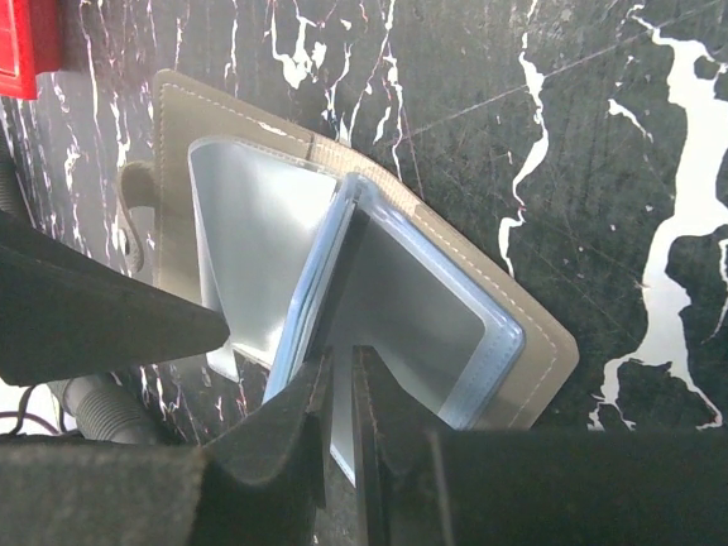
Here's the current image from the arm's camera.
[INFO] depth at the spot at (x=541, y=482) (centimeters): 3
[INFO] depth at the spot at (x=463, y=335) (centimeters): 15
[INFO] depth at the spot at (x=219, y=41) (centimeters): 22
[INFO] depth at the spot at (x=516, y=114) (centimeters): 13
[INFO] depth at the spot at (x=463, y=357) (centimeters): 15
